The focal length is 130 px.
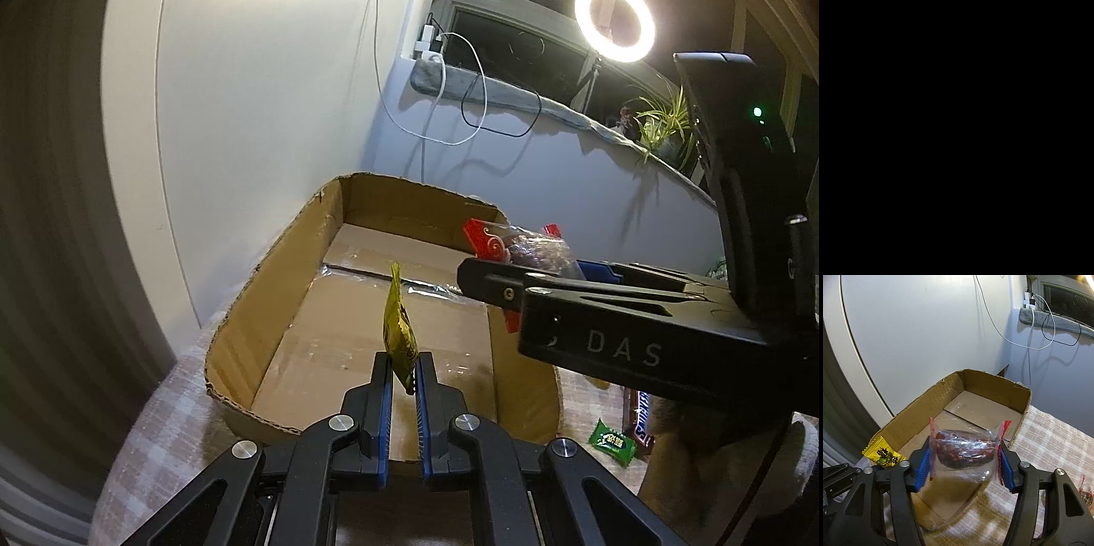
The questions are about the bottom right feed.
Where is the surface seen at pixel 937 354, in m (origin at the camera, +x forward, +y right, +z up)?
(0.291, -0.053, 0.136)

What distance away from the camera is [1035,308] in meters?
0.42

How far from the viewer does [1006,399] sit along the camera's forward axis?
251mm

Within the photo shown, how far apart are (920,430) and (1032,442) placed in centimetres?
21.5

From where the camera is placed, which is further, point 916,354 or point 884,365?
point 916,354

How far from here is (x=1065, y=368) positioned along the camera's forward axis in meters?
0.42

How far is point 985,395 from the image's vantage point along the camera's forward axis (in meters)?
0.28

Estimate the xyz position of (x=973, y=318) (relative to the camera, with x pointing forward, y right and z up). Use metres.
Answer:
(0.314, 0.044, 0.277)

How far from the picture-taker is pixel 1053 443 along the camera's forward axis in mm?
185

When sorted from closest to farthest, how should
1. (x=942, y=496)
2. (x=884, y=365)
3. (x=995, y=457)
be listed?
1. (x=995, y=457)
2. (x=942, y=496)
3. (x=884, y=365)

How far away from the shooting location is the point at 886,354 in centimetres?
19.7

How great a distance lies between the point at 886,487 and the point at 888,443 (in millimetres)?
156

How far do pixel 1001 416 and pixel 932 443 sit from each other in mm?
184

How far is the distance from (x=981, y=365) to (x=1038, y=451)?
36.7cm

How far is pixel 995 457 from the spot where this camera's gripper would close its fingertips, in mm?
43

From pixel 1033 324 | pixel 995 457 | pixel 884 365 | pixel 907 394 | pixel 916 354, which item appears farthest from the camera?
pixel 1033 324

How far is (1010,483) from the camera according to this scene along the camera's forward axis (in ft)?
0.21

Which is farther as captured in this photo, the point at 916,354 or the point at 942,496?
the point at 916,354

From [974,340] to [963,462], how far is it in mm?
388

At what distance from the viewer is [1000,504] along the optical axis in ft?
0.46

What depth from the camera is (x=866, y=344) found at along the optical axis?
0.16 meters

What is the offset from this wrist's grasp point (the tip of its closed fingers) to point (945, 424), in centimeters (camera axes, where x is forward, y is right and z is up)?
(12.3, -3.1, 0.5)

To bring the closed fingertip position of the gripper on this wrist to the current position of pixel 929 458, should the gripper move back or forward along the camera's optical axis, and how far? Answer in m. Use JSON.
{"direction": "back", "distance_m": 0.039}

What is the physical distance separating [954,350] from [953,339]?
3.1cm

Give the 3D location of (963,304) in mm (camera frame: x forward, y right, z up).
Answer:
(259, 10, 287)

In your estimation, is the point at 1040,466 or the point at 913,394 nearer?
the point at 1040,466

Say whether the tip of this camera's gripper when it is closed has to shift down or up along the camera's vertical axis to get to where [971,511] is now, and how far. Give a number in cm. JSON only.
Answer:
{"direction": "down", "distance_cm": 11.0}
